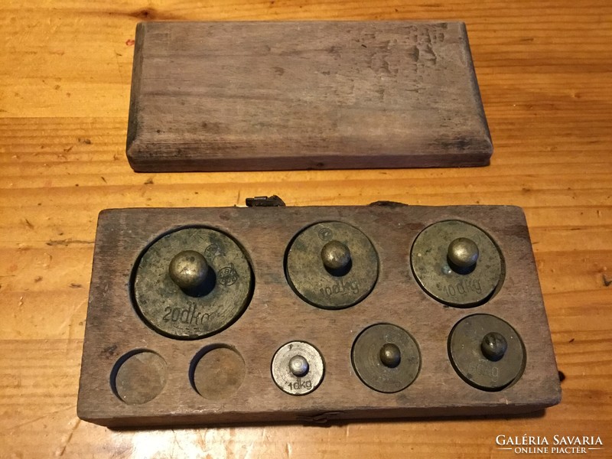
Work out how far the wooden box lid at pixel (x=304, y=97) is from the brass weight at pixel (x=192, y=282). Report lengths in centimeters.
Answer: 8.4 cm
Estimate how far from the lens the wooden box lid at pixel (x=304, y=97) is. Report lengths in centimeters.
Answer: 29.8 cm
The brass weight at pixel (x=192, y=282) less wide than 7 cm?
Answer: Yes
